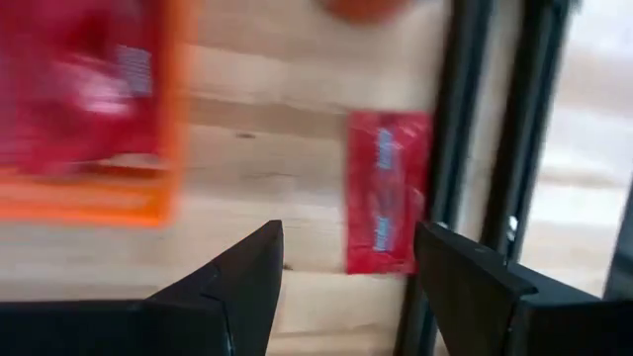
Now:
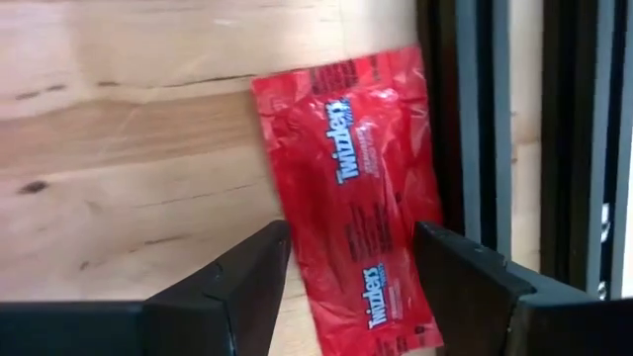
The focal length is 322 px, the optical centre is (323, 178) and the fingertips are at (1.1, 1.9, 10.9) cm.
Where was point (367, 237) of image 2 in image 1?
[384, 200]
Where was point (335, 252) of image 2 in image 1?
[367, 203]
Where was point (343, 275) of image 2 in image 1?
[368, 216]
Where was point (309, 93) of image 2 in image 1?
[374, 123]
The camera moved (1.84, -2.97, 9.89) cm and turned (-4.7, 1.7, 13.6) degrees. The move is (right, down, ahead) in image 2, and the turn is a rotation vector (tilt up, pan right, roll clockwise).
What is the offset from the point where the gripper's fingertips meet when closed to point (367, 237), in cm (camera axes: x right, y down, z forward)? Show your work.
Match in image 1: (384, 200)
Lens distortion: small
With the camera's turn undone = (384, 200) rotated by (4.7, -1.7, -13.6) degrees = (375, 160)
Shift in y = 160 - 237 = -77 px
Pixels from centre = 160 - 178 = -18 px
Depth = (focal length · move down - pixels from centre · move ahead) / shift = (322 · (-2.97) - (-18) · 9.89) / (-77) = (-956.34 - (-178.02)) / (-77) = -778.32 / (-77) = 10.1 cm
Right of the camera = (x - centre x) · depth / focal length = (367 - 323) · 10.1 / 322 = 1.4 cm
Down from the camera = (y - centre y) · depth / focal length = (237 - 178) · 10.1 / 322 = 1.9 cm
From the fingertips = (right, down, depth) - fingertips = (1.4, 1.9, 10.1) - (1.1, 1.9, 10.9) = (0.3, 0.0, -0.8) cm
Between the fingers? yes
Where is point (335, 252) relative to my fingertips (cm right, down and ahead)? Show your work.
Match in image 1: (367, 203)
Lens distortion: small
With the camera's turn undone = (367, 203) rotated by (4.7, -1.7, -13.6) degrees = (359, 167)
Shift in y = 167 - 252 = -85 px
Pixels from centre = 167 - 178 = -11 px
Depth = (focal length · move down - pixels from centre · move ahead) / shift = (322 · (-2.97) - (-11) · 9.89) / (-85) = (-956.34 - (-108.79)) / (-85) = -847.55 / (-85) = 10.0 cm
Right of the camera = (x - centre x) · depth / focal length = (335 - 323) · 10.0 / 322 = 0.4 cm
Down from the camera = (y - centre y) · depth / focal length = (252 - 178) · 10.0 / 322 = 2.3 cm
From the fingertips = (right, down, depth) - fingertips = (0.4, 2.3, 10.0) - (1.1, 1.9, 10.9) = (-0.7, 0.4, -0.9) cm
Between the fingers? yes
